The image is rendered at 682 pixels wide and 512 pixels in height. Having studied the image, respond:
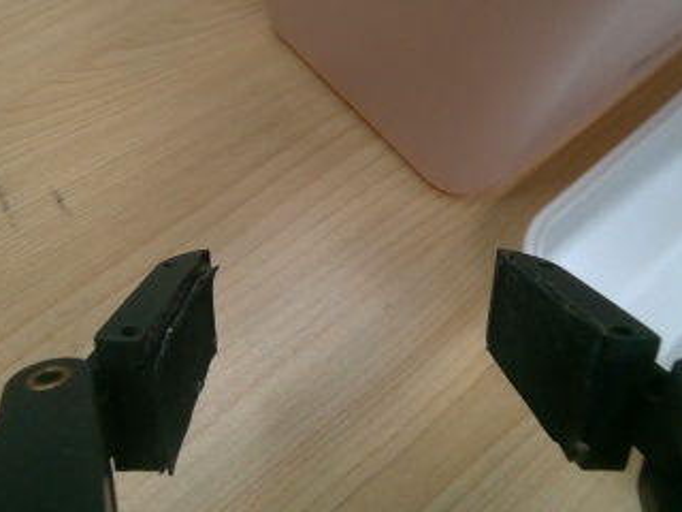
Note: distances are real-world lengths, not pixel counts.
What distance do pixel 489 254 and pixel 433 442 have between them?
0.246ft

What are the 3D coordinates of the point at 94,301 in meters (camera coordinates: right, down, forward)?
(-0.096, 0.018, 0.173)

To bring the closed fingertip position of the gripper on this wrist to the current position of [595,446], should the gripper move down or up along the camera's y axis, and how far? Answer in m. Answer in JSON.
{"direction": "down", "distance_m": 0.023}

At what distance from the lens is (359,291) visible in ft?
0.590

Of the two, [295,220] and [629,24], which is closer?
[629,24]

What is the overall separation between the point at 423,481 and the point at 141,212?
0.488ft

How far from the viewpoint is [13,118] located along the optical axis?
205 millimetres

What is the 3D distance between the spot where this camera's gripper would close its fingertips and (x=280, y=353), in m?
0.066

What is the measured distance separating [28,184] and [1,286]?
0.047 metres

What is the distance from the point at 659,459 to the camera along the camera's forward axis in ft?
0.226

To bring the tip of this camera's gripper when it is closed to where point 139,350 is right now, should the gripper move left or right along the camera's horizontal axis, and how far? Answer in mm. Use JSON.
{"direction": "left", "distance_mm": 31}

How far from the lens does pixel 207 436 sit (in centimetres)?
15.7

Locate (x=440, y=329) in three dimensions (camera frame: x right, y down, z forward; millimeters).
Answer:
(36, 27, 175)

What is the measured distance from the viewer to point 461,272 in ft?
0.607

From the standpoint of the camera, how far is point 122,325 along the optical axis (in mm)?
70

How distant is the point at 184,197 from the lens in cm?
19.3

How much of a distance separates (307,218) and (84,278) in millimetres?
93

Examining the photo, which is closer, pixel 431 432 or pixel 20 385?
pixel 20 385

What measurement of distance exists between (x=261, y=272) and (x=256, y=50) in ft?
0.387

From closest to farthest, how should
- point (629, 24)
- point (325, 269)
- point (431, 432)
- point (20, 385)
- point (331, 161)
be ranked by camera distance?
1. point (20, 385)
2. point (629, 24)
3. point (431, 432)
4. point (325, 269)
5. point (331, 161)

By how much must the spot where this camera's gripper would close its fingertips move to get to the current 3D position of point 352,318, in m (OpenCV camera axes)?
(0.003, 0.016, 0.061)

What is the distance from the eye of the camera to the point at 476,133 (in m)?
0.165

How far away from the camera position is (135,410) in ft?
0.227

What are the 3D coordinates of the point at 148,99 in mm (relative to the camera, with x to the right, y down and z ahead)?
(-92, -74, 212)

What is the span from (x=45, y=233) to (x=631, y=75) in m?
0.247

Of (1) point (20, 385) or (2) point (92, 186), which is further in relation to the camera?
(2) point (92, 186)

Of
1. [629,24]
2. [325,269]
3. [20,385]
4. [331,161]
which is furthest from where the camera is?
[331,161]
